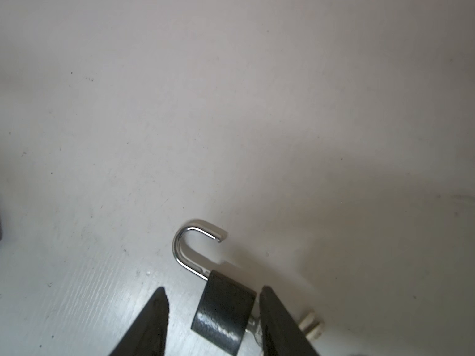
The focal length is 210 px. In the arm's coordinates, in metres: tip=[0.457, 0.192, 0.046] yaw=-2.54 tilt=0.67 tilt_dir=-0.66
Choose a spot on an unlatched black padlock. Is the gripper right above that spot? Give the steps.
Unlatched black padlock: pixel (223, 318)
Spot straight below the gripper: (222, 281)
Gap right in the picture ≈ 0.001 m
Gap up in the picture ≈ -0.018 m
Picture right, in the arm's axes = (cos(yaw), sin(yaw)) = (cos(-2.54), sin(-2.54)) = (-0.824, -0.566)
Picture up, in the arm's axes = (-sin(yaw), cos(yaw)) = (0.566, -0.824)
Move = gap right · picture right + gap up · picture up = 0.001 · (-0.824, -0.566) + (-0.018) · (0.566, -0.824) = (-0.011, 0.014) m
Target = tip + move = (0.457, 0.192) + (-0.011, 0.014) = (0.446, 0.206) m
Length of the move = √((-0.011)² + 0.014²) = 0.018 m
Lined up (within 0.02 m)? 0.018 < 0.02, so yes
